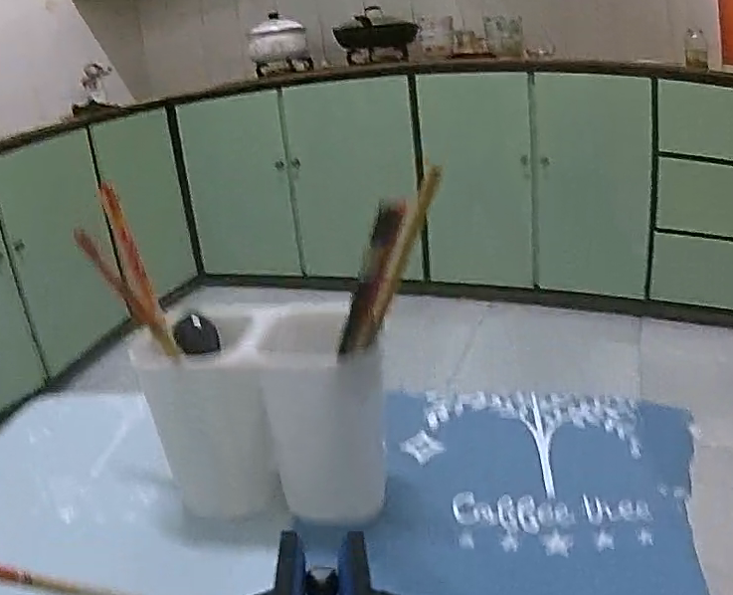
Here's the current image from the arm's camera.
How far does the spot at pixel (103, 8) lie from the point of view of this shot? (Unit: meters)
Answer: 2.427 m
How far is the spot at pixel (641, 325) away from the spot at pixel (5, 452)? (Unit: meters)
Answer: 1.739 m
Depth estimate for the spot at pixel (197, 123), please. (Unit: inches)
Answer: 84.4 in
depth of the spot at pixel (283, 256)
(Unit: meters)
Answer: 2.237 m
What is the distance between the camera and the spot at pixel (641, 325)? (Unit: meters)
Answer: 1.749 m
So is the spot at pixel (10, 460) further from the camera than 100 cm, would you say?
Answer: no
